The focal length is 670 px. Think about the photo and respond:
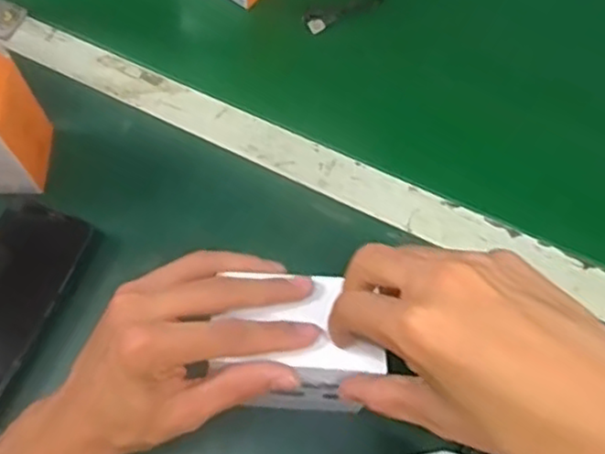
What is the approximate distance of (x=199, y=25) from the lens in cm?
69.9

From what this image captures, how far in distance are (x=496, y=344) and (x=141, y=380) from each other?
17.2 cm

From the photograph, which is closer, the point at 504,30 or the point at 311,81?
the point at 504,30

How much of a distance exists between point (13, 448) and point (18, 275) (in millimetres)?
216

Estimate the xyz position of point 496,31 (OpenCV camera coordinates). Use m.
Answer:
(0.164, -0.169, 0.590)

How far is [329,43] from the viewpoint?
0.663 m

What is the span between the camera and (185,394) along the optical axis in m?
0.358

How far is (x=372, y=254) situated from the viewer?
340 millimetres

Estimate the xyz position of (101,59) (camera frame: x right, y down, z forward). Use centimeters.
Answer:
(-18.1, -15.1, 57.3)

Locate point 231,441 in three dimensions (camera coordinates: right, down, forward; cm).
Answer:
(-5.2, 14.7, 47.7)

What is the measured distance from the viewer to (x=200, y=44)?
0.709m

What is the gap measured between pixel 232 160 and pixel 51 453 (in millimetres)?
269

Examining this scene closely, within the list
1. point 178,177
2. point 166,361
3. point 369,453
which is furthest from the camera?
point 178,177

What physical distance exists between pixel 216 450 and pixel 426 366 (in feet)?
0.748

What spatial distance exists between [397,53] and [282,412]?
13.56 inches

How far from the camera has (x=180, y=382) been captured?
36.0cm

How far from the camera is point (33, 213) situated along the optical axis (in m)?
0.541

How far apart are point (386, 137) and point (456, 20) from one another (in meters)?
0.123

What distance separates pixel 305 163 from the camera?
551 mm

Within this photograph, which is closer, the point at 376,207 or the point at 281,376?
the point at 281,376

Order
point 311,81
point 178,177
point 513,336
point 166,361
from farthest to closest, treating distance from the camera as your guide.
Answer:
point 311,81, point 178,177, point 166,361, point 513,336

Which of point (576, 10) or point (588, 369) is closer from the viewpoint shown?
point (588, 369)

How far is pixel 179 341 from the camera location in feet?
1.122
